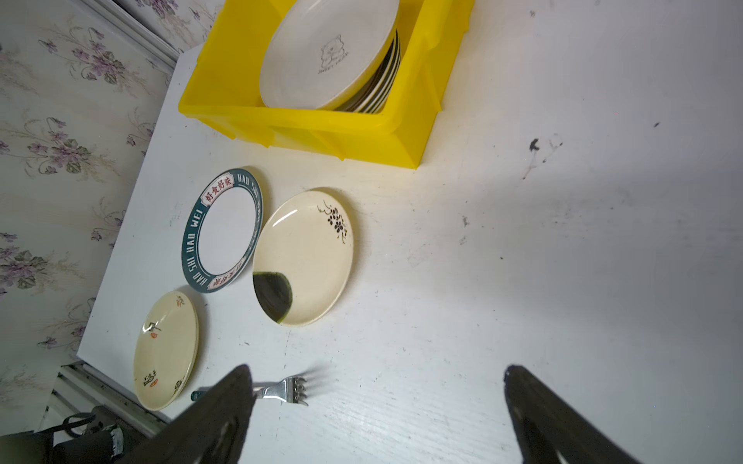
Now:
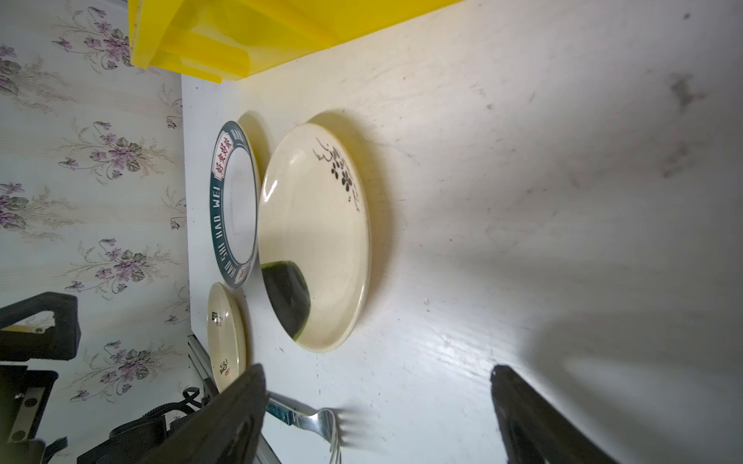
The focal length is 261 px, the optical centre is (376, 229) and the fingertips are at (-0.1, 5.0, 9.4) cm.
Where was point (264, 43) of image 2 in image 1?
[292, 136]
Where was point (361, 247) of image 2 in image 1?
[344, 263]
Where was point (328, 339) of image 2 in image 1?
[307, 318]
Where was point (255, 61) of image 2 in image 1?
[277, 140]
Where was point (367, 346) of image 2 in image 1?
[334, 323]
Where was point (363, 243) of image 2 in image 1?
[346, 260]
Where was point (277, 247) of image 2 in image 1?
[269, 261]
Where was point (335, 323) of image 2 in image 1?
[313, 309]
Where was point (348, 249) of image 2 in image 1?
[332, 265]
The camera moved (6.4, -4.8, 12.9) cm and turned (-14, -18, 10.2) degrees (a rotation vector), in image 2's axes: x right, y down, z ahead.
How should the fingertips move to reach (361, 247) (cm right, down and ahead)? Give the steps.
Same point in image 1: (344, 263)
Lens distortion: small
With the camera's turn undone = (344, 263) rotated by (14, 18, -10.2) degrees = (428, 196)
Shift in x = 428 - 361 = 67 px
Pixels from centre = 428 - 376 = 52 px
Depth = (focal length * move right - pixels from centre * move ahead) / shift = (261 * 6.4 - 52 * 12.9) / 67 = (1670.4 - 670.8) / 67 = 999.6 / 67 = 14.9 cm
Right of the camera = (x - centre x) * depth / focal length = (361 - 376) * 14.9 / 261 = -0.9 cm
Down from the camera = (y - centre y) * depth / focal length = (247 - 229) * 14.9 / 261 = 1.0 cm
From the fingertips = (right, down, depth) - fingertips = (-0.9, 1.0, 14.9) - (-0.1, 5.0, 9.4) = (-0.8, -4.0, 5.5) cm
Between the fingers? no
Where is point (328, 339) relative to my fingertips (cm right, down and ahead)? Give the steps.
Same point in image 1: (307, 318)
Lens distortion: small
With the camera's turn undone = (307, 318) rotated by (14, 18, -10.2) degrees = (402, 252)
Shift in y = 252 - 339 = -87 px
Pixels from centre = 252 - 229 = 23 px
Depth = (focal length * move down - pixels from centre * move ahead) / shift = (261 * (-4.8) - 23 * 12.9) / (-87) = (-1252.8 - 296.7) / (-87) = -1549.5 / (-87) = 17.8 cm
Right of the camera ~ -3.3 cm
Down from the camera ~ 7.0 cm
From the fingertips = (right, down, depth) - fingertips = (-3.3, 7.0, 17.8) - (-0.1, 5.0, 9.4) = (-3.2, 2.0, 8.4) cm
Between the fingers? no
